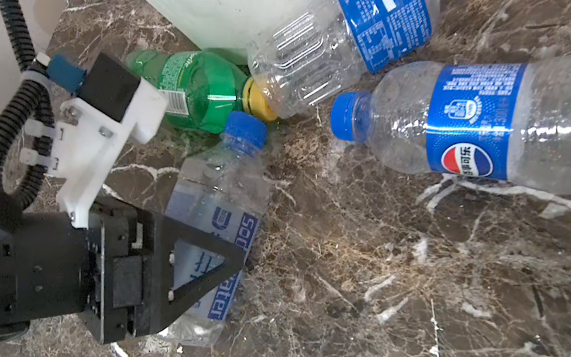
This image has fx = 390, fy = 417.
Query: Would you say the spot at (227, 124) sits under 48 cm away from the camera?
Result: Yes
Query: Is the spot at (58, 296) set back farther from the camera than the spot at (394, 42)?
Result: No
Query: What distance separates the spot at (186, 241) from the camera? Answer in centimetres. A rough figure will do.
Result: Roughly 24 cm from the viewpoint.
Query: depth of the spot at (521, 3)
Answer in centimetres. A rough figure will do.
Result: Somewhere near 27 cm.
Query: distance from the spot at (521, 3) to the spot at (227, 124)? Answer in centimetres. A rough figure will do.
Result: I get 21 cm.
Query: Given the spot at (358, 117) and the spot at (540, 134), return the one farther from the camera.
Result: I'd go with the spot at (358, 117).
Query: Not the pixel distance, the real one: how far is the spot at (394, 42) from the spot at (358, 117)? Answer in centimetres. A rough figure will do.
Result: approx 5 cm
Query: How far from the spot at (540, 134) is the spot at (58, 296)? Answer in centimetres. A rough figure will do.
Result: 25 cm or so.
